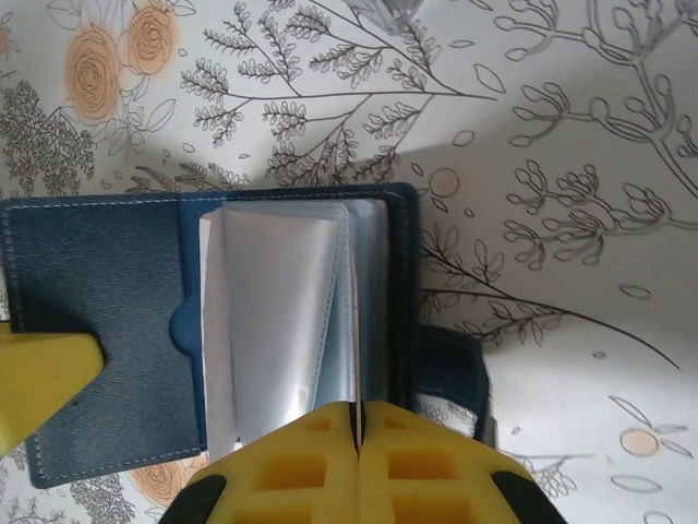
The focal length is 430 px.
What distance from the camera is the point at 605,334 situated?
11.5cm

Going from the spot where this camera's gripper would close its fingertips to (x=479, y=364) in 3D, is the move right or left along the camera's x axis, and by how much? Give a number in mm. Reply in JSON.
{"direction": "right", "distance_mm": 38}

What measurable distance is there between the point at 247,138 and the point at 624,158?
0.122m

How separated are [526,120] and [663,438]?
9.3 centimetres

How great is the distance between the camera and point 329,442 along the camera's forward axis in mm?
72

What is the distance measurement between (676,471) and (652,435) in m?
0.011

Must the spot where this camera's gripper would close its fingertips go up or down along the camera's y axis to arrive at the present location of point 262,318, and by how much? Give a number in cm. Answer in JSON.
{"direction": "up", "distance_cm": 1.9}

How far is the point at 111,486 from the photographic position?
0.237 m

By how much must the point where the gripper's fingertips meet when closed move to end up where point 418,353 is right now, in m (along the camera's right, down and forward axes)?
(0.019, -0.007, 0.040)

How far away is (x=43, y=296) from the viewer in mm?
149

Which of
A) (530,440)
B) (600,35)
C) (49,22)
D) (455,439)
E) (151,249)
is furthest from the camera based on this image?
(49,22)

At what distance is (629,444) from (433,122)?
0.106 metres

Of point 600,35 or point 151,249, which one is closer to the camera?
point 600,35

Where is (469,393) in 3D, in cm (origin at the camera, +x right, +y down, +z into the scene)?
(3.7, 4.1, 13.3)

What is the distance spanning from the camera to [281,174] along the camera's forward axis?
15.5 cm

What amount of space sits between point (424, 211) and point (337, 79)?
5.3cm

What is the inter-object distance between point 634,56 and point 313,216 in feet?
0.290

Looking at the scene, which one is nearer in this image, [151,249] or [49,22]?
[151,249]

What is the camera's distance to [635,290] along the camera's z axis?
110 mm

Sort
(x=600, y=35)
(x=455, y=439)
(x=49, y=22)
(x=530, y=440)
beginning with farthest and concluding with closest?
1. (x=49, y=22)
2. (x=530, y=440)
3. (x=600, y=35)
4. (x=455, y=439)

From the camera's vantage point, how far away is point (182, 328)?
0.161m

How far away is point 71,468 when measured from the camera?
0.158 meters

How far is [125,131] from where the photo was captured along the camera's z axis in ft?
0.622

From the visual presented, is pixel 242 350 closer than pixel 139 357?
Yes

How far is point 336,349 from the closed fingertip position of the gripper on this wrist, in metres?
0.024

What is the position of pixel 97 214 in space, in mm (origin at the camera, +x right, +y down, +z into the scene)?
(-90, -17, 150)

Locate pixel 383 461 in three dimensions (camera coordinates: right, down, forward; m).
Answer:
(0.005, 0.031, 0.067)
